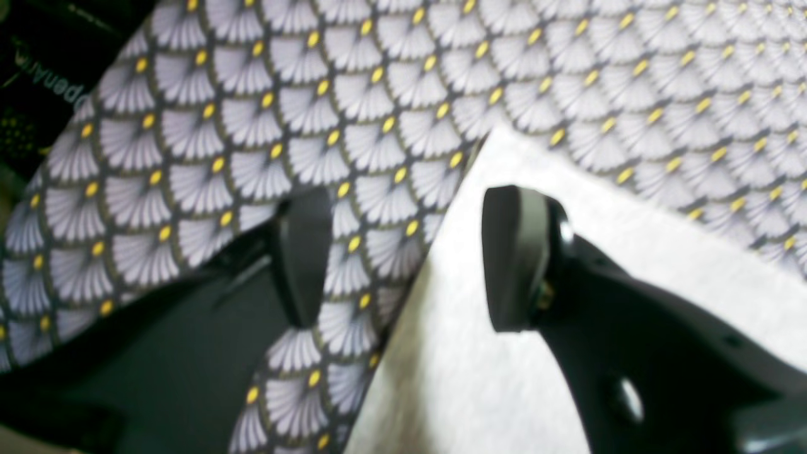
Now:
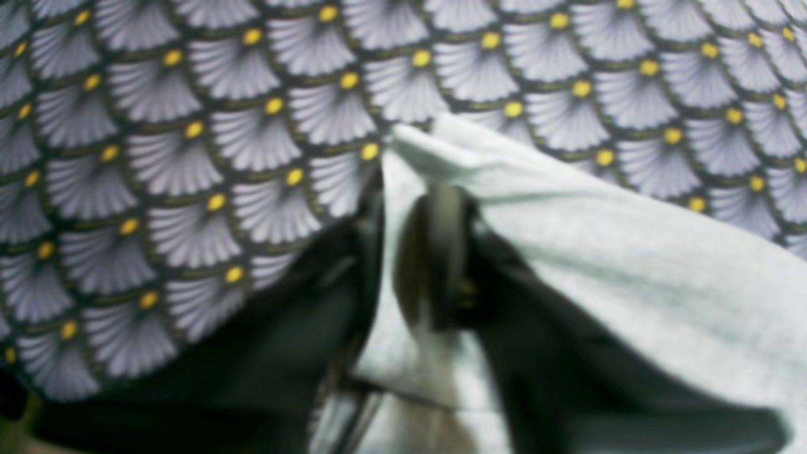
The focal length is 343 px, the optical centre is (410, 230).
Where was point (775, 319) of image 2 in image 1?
out of view
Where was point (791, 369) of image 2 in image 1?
out of view
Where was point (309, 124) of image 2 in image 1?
out of view
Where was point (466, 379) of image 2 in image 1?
out of view
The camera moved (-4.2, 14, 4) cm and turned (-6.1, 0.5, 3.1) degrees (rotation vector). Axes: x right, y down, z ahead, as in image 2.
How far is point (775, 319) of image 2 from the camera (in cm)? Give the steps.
Same point in image 1: out of view, so can't triangulate
Depth ≈ 11.2 cm
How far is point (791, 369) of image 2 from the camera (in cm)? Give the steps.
Same point in image 1: out of view, so can't triangulate
Depth ≈ 11.2 cm
